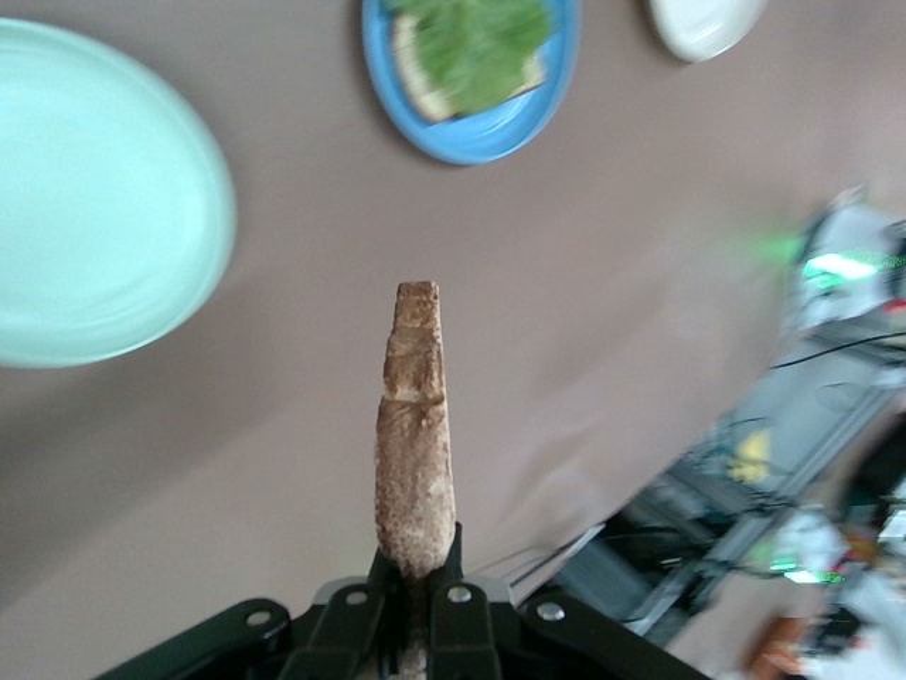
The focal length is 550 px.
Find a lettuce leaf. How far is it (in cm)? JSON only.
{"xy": [473, 43], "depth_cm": 42.6}
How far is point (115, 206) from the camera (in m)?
0.357
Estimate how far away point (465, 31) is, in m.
0.418
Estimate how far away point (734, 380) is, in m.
0.959
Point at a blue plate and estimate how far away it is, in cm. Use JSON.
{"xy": [118, 213], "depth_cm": 35.9}
